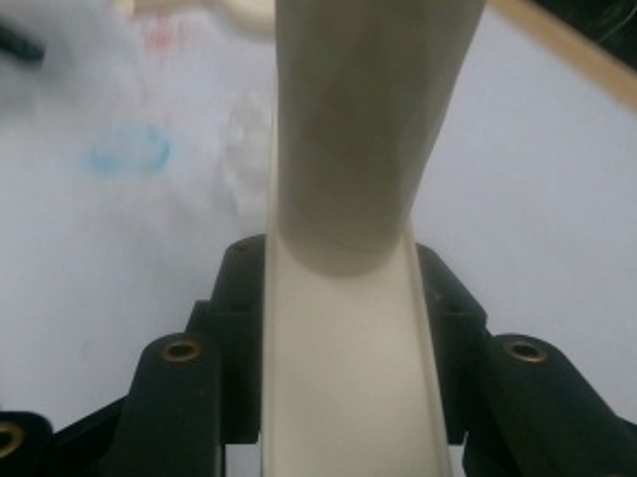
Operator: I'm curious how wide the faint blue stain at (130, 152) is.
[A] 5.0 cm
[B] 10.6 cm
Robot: [A]
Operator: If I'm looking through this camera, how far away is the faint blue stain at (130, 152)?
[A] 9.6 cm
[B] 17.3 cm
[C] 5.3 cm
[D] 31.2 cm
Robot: [D]
